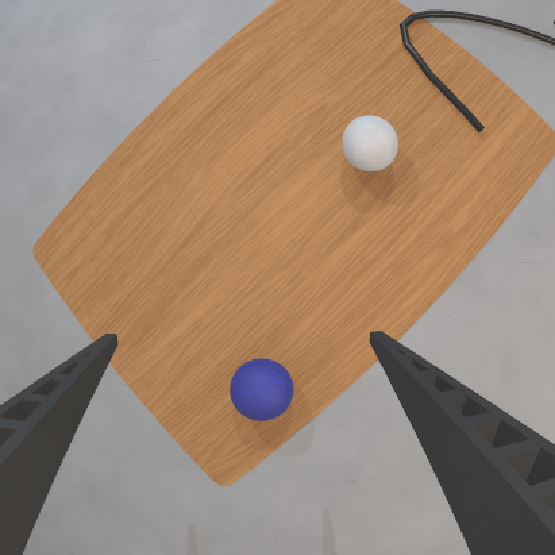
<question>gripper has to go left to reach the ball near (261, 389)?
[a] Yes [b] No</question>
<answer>b</answer>
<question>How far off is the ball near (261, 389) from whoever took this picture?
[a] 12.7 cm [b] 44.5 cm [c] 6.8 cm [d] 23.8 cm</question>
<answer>d</answer>
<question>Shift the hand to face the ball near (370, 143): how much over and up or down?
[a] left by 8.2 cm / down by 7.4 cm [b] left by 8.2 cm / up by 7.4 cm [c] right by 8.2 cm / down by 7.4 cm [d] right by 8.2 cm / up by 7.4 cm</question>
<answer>d</answer>
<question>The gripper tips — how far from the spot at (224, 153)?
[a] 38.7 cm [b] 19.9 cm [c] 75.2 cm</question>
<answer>b</answer>
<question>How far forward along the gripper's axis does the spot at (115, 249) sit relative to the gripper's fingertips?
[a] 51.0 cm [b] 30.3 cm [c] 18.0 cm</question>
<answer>c</answer>
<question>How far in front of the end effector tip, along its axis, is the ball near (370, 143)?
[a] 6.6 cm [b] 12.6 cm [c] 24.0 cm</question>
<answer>b</answer>
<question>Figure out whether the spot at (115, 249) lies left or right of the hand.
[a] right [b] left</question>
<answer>b</answer>
